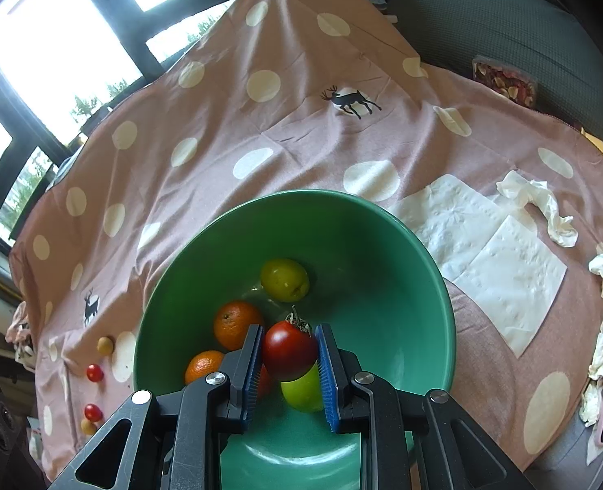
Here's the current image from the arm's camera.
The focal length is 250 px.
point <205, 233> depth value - 0.188 metres
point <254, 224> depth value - 0.191 metres
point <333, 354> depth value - 0.089 metres
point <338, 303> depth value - 0.191 metres
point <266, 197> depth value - 0.179 metres
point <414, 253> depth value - 0.120 metres
